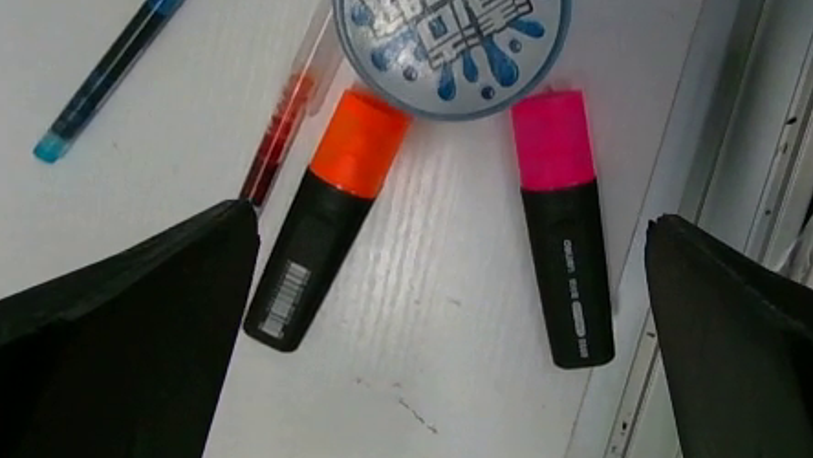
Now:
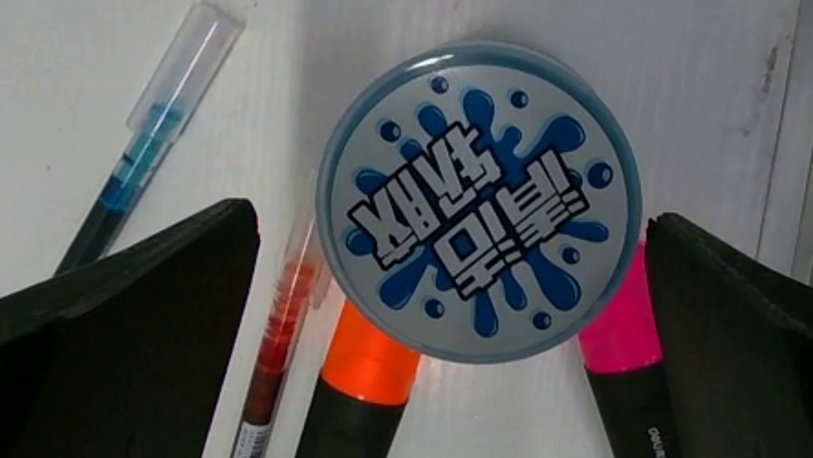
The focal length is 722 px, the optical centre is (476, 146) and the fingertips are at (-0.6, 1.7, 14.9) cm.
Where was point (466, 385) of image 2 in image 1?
[424, 192]
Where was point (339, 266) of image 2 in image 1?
[344, 33]
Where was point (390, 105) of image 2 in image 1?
out of view
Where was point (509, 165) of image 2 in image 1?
out of view
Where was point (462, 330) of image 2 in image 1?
[428, 93]
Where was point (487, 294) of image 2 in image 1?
[451, 67]
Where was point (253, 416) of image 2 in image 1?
[249, 196]
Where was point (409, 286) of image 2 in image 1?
[394, 54]
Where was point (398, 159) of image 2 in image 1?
out of view
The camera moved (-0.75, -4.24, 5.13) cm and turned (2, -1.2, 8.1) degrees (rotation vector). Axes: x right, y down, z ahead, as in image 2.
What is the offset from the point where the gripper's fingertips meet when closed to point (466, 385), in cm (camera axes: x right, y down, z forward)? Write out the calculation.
In image 1: (424, 192)
Lens distortion: small
Without the rotation = (424, 192) rotated by (-2, 1.2, -8.1) degrees = (448, 223)
Parallax in y = 223 − 385 = -162 px
Pixels from centre = 223 − 146 = 77 px
Depth = (focal length × move down − pixels from centre × move ahead) / parallax = (722 × (-4.24) − 77 × 5.13) / (-162) = (-3061.28 − 395.01) / (-162) = -3456.29 / (-162) = 21.3 cm
Right of the camera = (x − centre x) × depth / focal length = (466 − 476) × 21.3 / 722 = -0.3 cm
Down from the camera = (y − centre y) × depth / focal length = (385 − 146) × 21.3 / 722 = 7.1 cm
Offset = (right, down, depth) − fingertips = (-0.3, 7.1, 21.3) − (-0.6, 1.7, 14.9) = (0.3, 5.4, 6.4) cm
Between the fingers? no
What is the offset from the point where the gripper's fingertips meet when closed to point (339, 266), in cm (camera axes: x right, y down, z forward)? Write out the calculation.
In image 1: (344, 33)
Lens distortion: small
Without the rotation = (344, 33) rotated by (-2, 1.2, -8.1) degrees = (347, 77)
Parallax in y = 77 − 266 = -189 px
Pixels from centre = 77 − 146 = -69 px
Depth = (focal length × move down − pixels from centre × move ahead) / parallax = (722 × (-4.24) − (-69) × 5.13) / (-189) = (-3061.28 − (-353.97)) / (-189) = -2707.31 / (-189) = 14.3 cm
Right of the camera = (x − centre x) × depth / focal length = (339 − 476) × 14.3 / 722 = -2.7 cm
Down from the camera = (y − centre y) × depth / focal length = (266 − 146) × 14.3 / 722 = 2.4 cm
Offset = (right, down, depth) − fingertips = (-2.7, 2.4, 14.3) − (-0.6, 1.7, 14.9) = (-2.1, 0.7, -0.6) cm
Between the fingers? maybe
